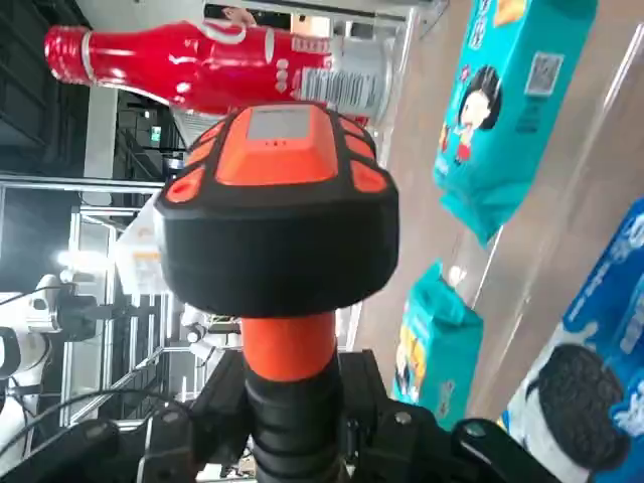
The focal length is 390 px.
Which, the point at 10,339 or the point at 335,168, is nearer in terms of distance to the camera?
the point at 335,168

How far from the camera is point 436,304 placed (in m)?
0.221

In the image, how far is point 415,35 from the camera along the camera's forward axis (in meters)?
0.207

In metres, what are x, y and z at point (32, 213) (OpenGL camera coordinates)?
(-2.985, 0.325, -3.935)

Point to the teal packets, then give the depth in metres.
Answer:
(501, 110), 0.165 metres

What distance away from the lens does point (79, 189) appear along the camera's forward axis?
148.3 centimetres

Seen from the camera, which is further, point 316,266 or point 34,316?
point 34,316

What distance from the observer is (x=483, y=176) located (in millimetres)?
179

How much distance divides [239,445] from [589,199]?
0.176m

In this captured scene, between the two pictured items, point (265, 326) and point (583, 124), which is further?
point (583, 124)

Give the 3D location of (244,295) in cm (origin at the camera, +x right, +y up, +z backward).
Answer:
(-1.6, -1.0, -7.9)

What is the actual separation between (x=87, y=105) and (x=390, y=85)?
225.32 inches

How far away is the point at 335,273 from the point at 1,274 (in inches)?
182.78

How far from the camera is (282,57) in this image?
21.3cm

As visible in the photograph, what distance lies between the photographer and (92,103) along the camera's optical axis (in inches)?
189.69

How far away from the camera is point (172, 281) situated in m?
0.081

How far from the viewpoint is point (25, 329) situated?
0.824 meters

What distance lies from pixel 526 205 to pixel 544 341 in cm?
7.4
